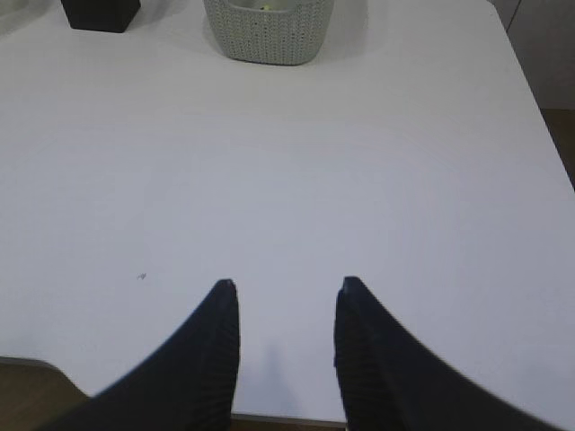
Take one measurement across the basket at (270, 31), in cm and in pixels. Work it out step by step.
Physical size ~ 13.2 cm
Edges: (214, 32), (325, 32)
Size in pixels = 325 - 214 = 111 px
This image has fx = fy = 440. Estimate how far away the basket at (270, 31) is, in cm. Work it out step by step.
Depth = focal length * physical size / size in pixels = 440 * 13.2 / 111 = 52.3 cm
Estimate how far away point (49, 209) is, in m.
0.40
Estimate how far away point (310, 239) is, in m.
0.39
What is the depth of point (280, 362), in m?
0.32
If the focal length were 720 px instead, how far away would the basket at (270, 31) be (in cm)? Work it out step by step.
Depth = focal length * physical size / size in pixels = 720 * 13.2 / 111 = 85.6 cm
